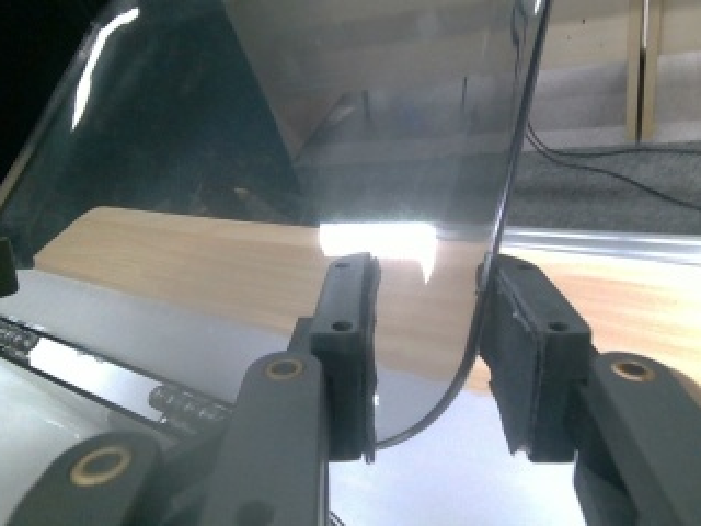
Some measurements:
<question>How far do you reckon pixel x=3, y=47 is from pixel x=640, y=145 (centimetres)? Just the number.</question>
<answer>153.1</answer>
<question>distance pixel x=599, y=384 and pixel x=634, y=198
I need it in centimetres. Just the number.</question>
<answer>125.0</answer>
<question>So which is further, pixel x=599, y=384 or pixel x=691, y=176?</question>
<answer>pixel x=691, y=176</answer>
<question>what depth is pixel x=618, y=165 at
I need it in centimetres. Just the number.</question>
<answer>120.0</answer>
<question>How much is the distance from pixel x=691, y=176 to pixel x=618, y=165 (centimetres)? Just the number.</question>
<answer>17.0</answer>
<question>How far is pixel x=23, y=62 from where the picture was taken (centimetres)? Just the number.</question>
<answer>109.7</answer>
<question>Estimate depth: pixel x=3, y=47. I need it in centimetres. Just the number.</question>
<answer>106.8</answer>
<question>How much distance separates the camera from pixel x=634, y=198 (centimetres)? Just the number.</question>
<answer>110.9</answer>
